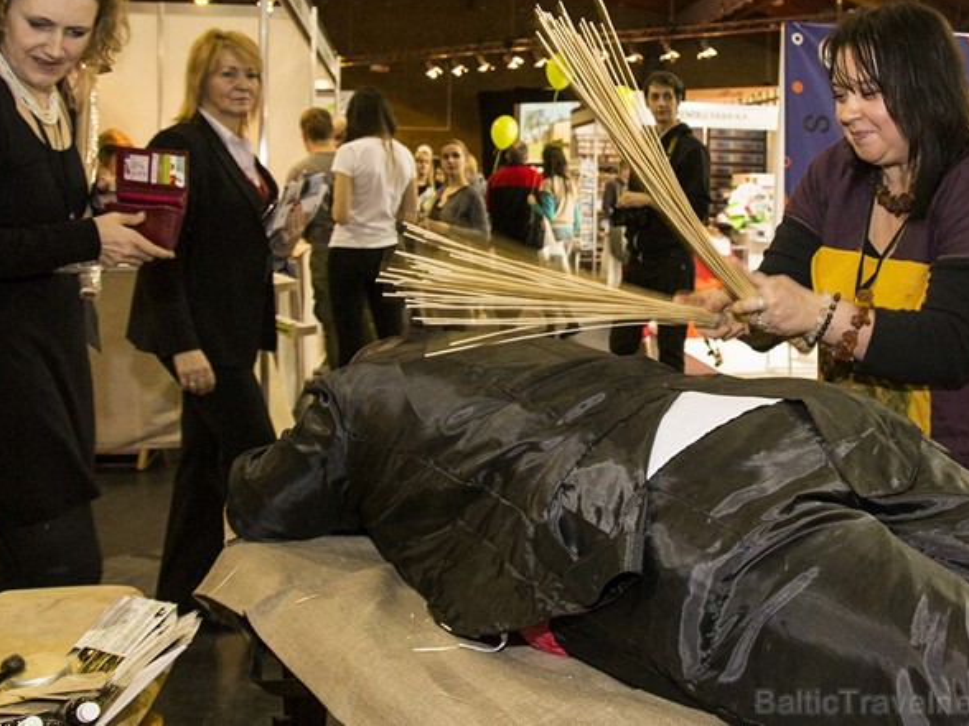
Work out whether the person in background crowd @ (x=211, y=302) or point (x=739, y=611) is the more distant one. the person in background crowd @ (x=211, y=302)
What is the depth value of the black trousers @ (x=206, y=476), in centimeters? approx. 442.2 centimeters
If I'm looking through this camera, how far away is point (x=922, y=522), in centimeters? approx. 274.4 centimeters
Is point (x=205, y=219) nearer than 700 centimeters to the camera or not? yes
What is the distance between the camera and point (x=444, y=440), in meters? approx. 3.060 meters
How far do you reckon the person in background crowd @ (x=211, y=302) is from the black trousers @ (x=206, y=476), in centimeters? approx. 50.5 centimeters
